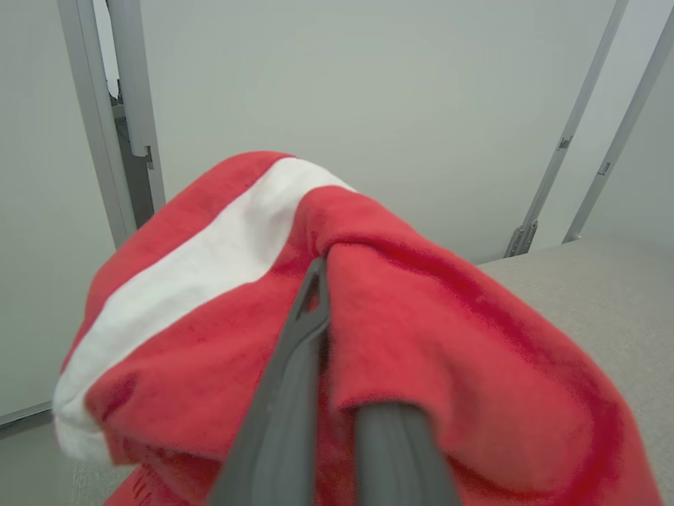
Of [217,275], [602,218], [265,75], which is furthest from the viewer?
[602,218]

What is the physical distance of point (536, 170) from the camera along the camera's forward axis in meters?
0.97

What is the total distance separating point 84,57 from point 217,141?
7.07 inches

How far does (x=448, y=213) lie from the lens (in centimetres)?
87.8

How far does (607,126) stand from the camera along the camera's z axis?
2.846 ft

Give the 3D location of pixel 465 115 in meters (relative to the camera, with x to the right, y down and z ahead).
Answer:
(0.271, -0.292, 0.722)

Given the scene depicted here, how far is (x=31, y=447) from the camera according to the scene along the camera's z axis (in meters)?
0.59

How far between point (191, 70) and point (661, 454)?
0.67 m

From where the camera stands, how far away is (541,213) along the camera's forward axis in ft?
3.65

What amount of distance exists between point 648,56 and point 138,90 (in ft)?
3.45

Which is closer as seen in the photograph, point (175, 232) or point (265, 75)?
point (175, 232)

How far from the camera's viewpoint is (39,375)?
21.62 inches

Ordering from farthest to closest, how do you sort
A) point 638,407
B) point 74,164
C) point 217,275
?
point 74,164 → point 638,407 → point 217,275

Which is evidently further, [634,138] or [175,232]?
[634,138]

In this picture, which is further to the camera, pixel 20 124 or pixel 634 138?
pixel 634 138

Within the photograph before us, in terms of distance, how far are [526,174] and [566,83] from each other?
0.791 ft

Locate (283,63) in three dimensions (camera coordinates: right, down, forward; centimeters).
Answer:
(-7.9, -27.5, 49.3)

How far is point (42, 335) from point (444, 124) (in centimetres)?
80.5

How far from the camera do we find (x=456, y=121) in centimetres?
71.9

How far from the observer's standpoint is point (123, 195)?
18.88 inches

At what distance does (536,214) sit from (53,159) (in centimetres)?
120.7

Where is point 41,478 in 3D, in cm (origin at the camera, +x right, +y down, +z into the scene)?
(-49.5, 37.9, 54.9)

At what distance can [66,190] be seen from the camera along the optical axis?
1.439 ft
